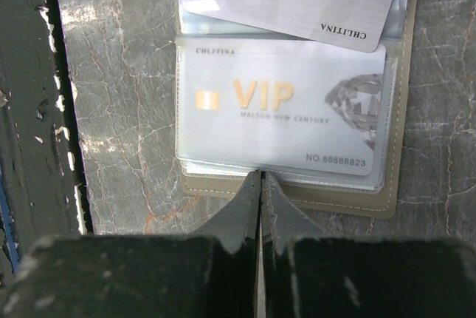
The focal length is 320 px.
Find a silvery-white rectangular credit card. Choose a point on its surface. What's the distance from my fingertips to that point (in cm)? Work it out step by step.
Where the fingertips would meet: at (260, 177), depth ≈ 15.0 cm
Silvery-white rectangular credit card: at (280, 109), depth ≈ 13.8 cm
Ahead = object depth − fingertip depth = 13.8 − 15.0 = -1.2 cm
Right of the fingertips ≈ 0.8 cm
Down from the fingertips ≈ -3.1 cm
Distance = √(ahead² + right² + down²) = √((-1.2)² + 0.8² + (-3.1)²) = 3.4 cm
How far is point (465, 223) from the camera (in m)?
0.136
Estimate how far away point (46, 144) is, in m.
0.190
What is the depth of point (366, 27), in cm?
12.4
